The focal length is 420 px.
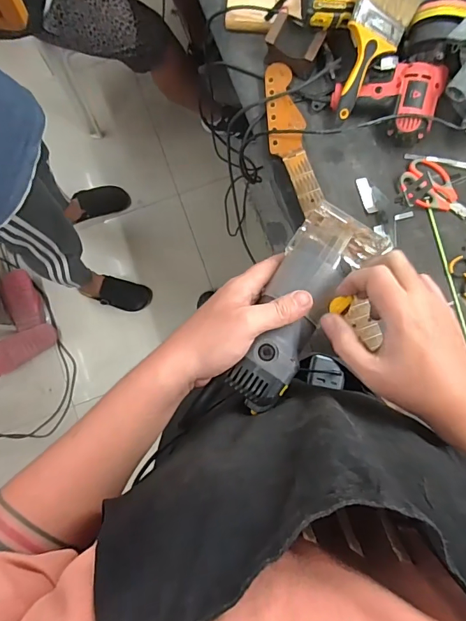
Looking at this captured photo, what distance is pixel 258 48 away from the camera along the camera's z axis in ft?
2.52

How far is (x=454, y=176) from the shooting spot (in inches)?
29.29

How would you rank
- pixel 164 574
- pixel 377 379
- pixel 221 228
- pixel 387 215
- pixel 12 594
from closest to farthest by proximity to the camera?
pixel 164 574, pixel 12 594, pixel 377 379, pixel 387 215, pixel 221 228

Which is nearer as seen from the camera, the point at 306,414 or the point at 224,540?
the point at 224,540

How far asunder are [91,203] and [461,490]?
149.1 centimetres

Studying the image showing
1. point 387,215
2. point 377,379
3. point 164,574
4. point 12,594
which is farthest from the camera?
point 387,215

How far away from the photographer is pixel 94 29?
3.479ft

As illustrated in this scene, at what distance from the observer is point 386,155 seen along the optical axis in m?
0.76

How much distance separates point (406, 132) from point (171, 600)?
744 mm

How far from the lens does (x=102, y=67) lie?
1.55m

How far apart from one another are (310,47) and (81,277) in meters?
1.03

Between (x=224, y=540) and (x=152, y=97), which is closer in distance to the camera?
(x=224, y=540)

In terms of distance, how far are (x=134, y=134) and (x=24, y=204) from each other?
85.5 centimetres

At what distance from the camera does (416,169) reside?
726 mm

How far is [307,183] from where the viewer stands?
72.6cm

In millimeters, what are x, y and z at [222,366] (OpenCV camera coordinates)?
(-9, 50, 377)

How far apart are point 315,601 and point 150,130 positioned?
162.5cm

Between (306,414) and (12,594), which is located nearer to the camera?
(12,594)

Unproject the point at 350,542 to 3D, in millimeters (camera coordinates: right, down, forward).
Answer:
(65, 126, 228)

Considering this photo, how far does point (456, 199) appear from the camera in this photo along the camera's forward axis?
28.60 inches

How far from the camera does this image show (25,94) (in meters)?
0.77

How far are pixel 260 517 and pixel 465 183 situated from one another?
0.73 m

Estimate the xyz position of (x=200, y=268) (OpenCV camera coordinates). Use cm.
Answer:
(-11.4, -15.5, 152.3)
